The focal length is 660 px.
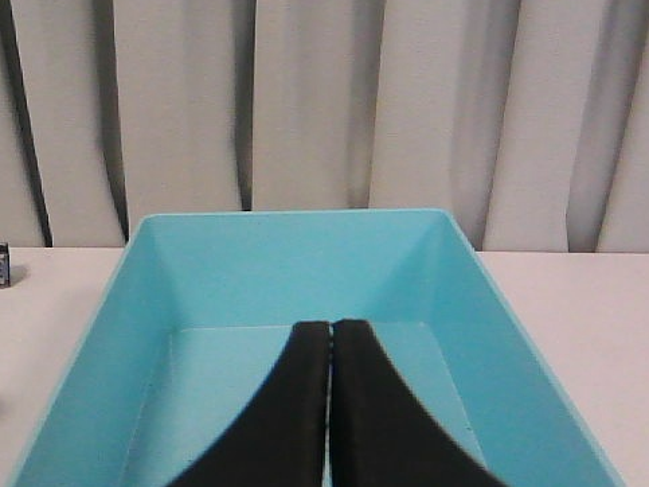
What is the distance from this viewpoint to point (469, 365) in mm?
439

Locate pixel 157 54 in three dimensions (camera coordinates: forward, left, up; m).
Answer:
(0.571, 0.145, 0.164)

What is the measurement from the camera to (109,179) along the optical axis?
652 millimetres

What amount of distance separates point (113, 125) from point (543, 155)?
1.346 ft

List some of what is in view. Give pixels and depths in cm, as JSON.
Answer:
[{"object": "turquoise box", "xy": [293, 265], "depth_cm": 52.9}]

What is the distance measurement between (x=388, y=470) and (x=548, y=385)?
0.274 metres

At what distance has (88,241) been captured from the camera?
674 mm

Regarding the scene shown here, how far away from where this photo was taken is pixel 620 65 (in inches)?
24.00

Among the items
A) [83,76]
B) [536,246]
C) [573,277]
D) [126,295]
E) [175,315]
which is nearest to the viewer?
[126,295]

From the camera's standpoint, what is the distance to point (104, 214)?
0.658 metres

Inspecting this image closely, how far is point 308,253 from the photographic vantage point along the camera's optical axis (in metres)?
0.524

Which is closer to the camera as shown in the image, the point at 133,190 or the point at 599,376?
the point at 599,376

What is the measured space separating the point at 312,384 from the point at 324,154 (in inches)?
22.24

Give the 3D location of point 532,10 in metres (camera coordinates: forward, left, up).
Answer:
(0.560, -0.179, 0.200)

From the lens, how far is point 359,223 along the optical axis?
1.686ft

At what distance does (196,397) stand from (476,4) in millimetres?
393

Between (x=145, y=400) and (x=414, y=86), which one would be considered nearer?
(x=145, y=400)

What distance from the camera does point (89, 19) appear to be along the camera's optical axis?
0.562 metres
